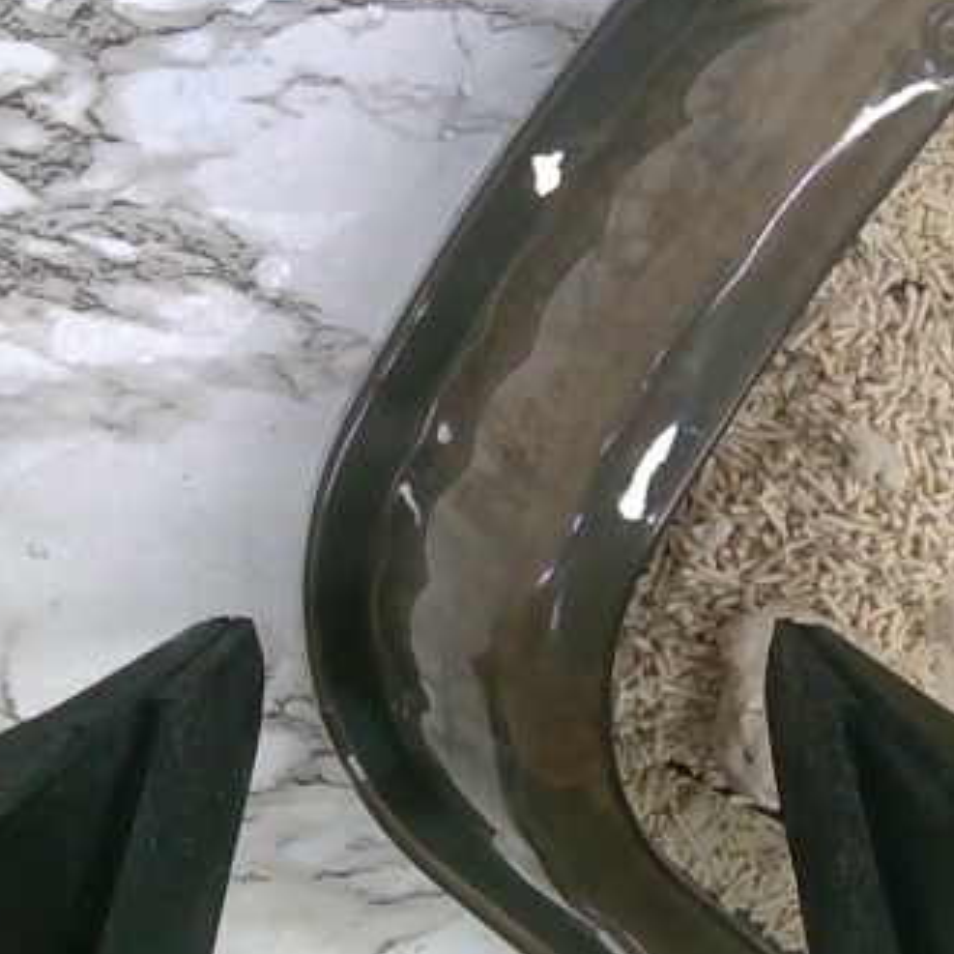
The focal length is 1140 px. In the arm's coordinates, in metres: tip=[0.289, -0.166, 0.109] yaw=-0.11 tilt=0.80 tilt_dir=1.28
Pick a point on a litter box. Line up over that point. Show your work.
Litter box: pixel (648, 242)
Spot straight below the gripper: (512, 647)
Offset right in the picture ≈ 0.014 m
Offset up in the picture ≈ 0.051 m
Picture right, in the arm's axes = (cos(yaw), sin(yaw)) = (cos(-0.11), sin(-0.11)) = (0.994, -0.110)
Picture up, in the arm's axes = (-sin(yaw), cos(yaw)) = (0.110, 0.994)
Move = offset right × picture right + offset up × picture up = 0.014 × (0.994, -0.110) + 0.051 × (0.110, 0.994) = (0.020, 0.049) m
Goal = tip + move = (0.289, -0.166) + (0.020, 0.049) = (0.309, -0.117) m
Distance to move = √(0.020² + 0.049²) = 0.053 m
Already lined up (within 0.02 m)? 0.053 ≥ 0.02, so no
